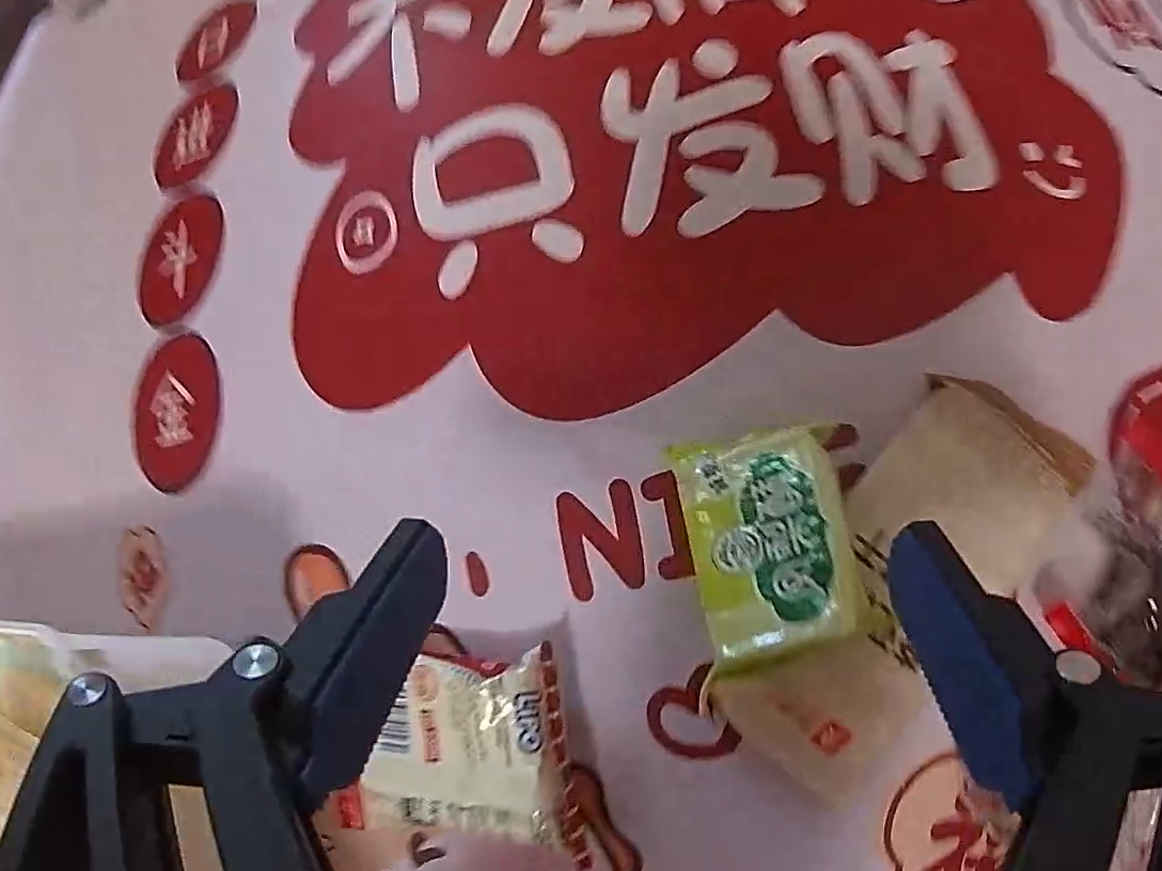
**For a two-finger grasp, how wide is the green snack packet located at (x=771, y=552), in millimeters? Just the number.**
39

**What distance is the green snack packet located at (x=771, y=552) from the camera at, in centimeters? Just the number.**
15.1

